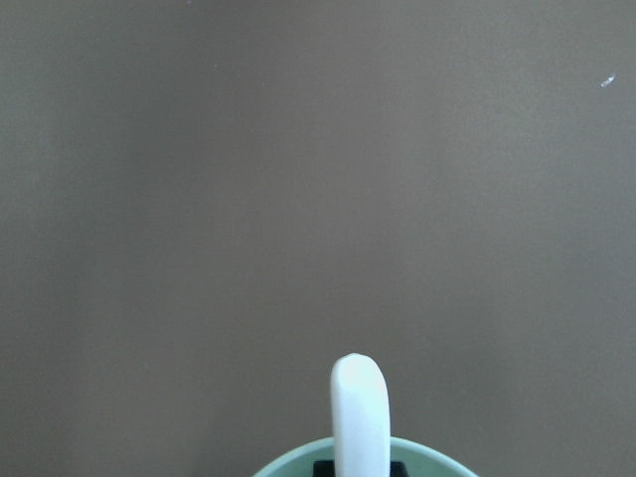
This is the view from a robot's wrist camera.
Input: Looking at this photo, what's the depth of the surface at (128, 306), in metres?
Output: The depth is 0.268m.
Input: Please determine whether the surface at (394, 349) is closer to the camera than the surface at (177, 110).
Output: yes
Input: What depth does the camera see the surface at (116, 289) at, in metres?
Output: Around 0.272m.
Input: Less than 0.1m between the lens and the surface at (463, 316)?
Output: no
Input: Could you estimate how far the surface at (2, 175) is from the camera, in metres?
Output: Looks like 0.309m.
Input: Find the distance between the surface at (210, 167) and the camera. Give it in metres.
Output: Depth: 0.285m.
